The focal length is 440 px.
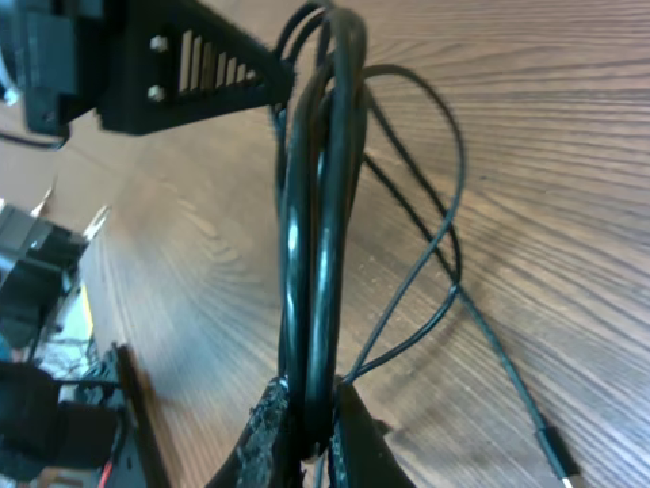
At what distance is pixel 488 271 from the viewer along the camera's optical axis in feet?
0.922

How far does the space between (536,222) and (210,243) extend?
388 mm

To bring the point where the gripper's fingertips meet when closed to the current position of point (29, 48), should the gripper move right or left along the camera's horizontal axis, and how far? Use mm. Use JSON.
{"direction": "left", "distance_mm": 106}

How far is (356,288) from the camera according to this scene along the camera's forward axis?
13.87 inches

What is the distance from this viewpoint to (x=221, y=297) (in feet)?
1.577

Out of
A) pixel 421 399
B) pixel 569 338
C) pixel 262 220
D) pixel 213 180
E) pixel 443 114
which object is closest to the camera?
pixel 569 338

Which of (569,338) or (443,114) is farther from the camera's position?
(443,114)

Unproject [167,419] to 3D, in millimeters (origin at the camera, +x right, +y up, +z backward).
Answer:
(-165, -184, -458)

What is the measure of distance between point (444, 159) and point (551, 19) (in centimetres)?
13.1

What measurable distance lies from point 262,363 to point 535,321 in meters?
0.236

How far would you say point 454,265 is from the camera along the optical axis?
0.300 m

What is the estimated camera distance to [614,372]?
8.46 inches

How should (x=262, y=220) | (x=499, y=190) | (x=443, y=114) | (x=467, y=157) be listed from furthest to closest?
(x=262, y=220) → (x=443, y=114) → (x=467, y=157) → (x=499, y=190)

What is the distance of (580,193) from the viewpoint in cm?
26.1

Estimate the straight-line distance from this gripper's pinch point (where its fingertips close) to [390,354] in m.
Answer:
0.216

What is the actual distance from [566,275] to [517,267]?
0.028 meters

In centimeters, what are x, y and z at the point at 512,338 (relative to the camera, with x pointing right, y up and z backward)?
(10.9, -5.5, -25.5)

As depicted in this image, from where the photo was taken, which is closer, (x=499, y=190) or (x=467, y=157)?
(x=499, y=190)

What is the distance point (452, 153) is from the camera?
341mm

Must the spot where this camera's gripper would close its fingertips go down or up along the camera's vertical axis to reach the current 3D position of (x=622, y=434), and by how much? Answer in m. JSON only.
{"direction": "down", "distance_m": 0.054}

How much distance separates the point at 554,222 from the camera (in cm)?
26.5

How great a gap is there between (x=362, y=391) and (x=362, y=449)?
0.257 m

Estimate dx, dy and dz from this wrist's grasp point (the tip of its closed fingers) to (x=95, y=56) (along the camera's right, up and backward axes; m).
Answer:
(-0.089, 0.107, -0.074)

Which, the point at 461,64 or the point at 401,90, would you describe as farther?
the point at 401,90

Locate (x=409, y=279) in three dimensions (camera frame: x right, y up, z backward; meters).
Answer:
(0.062, -0.026, -0.320)

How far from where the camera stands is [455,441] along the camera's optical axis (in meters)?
0.253
